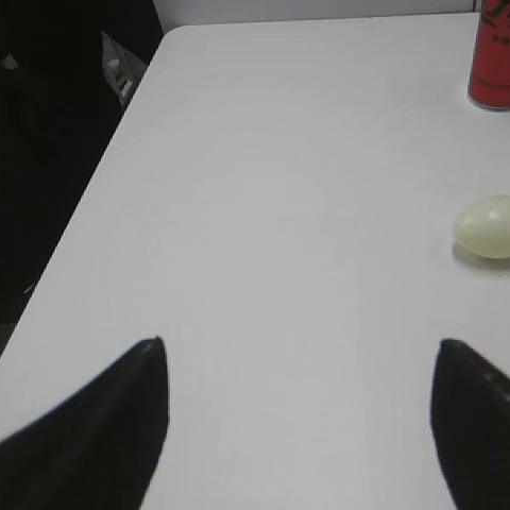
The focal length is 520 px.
[request] how far forward must the claw go to be level with the pale egg
Options: 5.2in | 9.1in
[reply] 9.1in
[request] Say whether the arm needs to shift left or right to align with the pale egg.
Options: right | left
[reply] right
